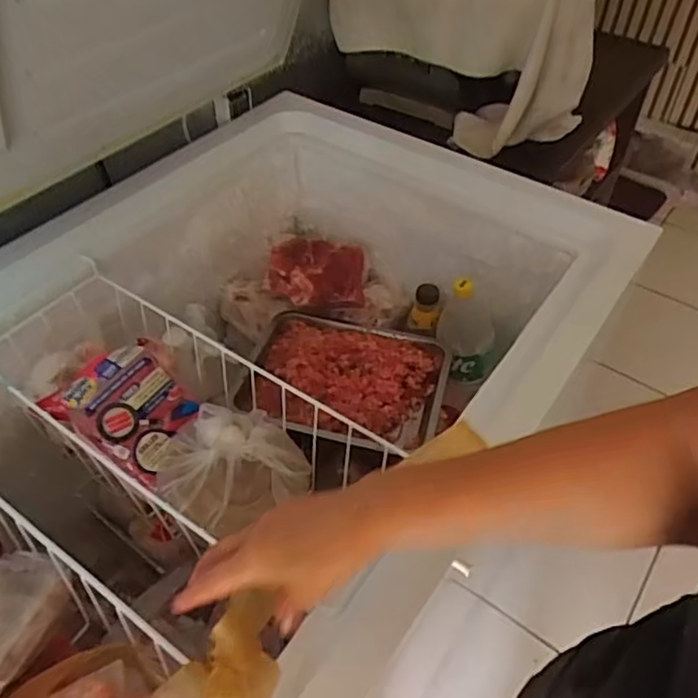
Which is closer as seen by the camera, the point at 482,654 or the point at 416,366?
the point at 416,366

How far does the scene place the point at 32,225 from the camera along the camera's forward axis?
893mm

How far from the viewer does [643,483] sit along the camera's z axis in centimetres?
37.8

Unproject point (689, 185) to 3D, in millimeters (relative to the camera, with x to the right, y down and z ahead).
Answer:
(1066, -513, 1950)

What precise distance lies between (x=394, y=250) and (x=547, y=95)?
0.34 metres

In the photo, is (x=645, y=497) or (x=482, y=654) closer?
(x=645, y=497)

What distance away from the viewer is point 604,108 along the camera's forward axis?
47.28 inches

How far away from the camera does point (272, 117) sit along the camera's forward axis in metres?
1.08

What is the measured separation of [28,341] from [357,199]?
1.908 feet

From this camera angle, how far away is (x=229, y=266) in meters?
1.12

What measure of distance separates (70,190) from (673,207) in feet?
5.87

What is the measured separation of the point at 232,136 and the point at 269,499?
66.4 cm

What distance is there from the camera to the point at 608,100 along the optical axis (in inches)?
46.72

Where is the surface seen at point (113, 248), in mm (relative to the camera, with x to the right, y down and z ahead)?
(-372, -159, 983)

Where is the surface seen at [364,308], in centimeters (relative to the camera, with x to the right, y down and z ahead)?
(2.8, -7.0, 108.6)

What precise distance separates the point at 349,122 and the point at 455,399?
49.6 centimetres

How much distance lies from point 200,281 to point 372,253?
30.7 cm

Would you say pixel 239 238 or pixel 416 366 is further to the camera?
pixel 239 238

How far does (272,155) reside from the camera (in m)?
1.10

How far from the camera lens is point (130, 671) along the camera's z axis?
0.61m

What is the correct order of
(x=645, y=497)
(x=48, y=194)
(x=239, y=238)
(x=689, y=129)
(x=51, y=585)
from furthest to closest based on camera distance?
(x=689, y=129) > (x=239, y=238) > (x=48, y=194) > (x=51, y=585) > (x=645, y=497)

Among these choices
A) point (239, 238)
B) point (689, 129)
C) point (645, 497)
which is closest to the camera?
point (645, 497)

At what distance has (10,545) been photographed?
0.73m
